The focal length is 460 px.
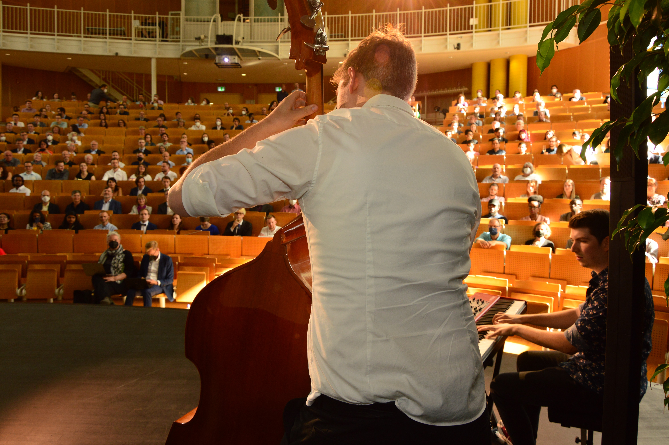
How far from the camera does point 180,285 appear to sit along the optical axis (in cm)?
470

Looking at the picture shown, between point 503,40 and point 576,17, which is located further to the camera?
point 503,40

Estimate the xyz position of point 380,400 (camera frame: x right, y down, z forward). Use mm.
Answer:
(79, 305, 792)

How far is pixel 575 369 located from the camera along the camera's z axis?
1666 mm

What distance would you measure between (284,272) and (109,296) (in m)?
4.29

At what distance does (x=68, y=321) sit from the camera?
322cm

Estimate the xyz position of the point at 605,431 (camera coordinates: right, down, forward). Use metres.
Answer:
(0.77, 0.60, 1.32)

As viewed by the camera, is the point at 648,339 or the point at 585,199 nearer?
the point at 648,339

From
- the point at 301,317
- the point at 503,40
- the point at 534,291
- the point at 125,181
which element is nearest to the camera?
the point at 301,317

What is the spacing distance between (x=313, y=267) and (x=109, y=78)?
63.6 feet

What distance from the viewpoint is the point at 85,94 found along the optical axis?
17.7 metres

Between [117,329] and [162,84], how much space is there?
1704 centimetres

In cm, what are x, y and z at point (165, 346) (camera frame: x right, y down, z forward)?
(-102, 75, 281)

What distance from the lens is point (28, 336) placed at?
2904mm

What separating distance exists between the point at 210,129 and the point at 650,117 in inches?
450

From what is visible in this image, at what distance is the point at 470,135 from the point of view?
918 cm

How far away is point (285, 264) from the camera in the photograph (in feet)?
3.60

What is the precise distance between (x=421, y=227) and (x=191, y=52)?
1529 centimetres

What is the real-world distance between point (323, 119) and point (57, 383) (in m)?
2.20

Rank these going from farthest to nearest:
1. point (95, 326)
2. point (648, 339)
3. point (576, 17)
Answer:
point (95, 326) → point (648, 339) → point (576, 17)

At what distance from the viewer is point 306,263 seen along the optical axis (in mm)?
1094

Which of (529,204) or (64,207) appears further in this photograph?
(64,207)

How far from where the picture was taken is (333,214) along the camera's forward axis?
2.62 feet
